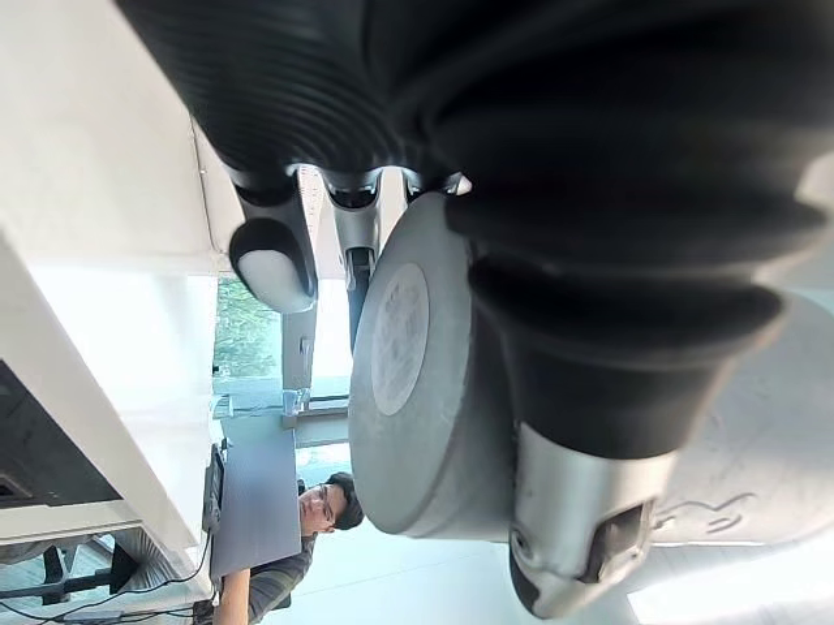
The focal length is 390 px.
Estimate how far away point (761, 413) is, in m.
0.095
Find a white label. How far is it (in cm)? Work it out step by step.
Location: (400, 331)
Edges: (391, 415), (408, 263)
Size in the image = sqrt((408 - 391)^2 + (415 - 263)^2) = 153 px
True size ≈ 4.2 cm
Distance from the camera = focal length * true size / size in the image = 390 * 4.2 / 153 = 10.7 cm
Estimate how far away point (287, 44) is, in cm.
5.6
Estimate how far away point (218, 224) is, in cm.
73.3
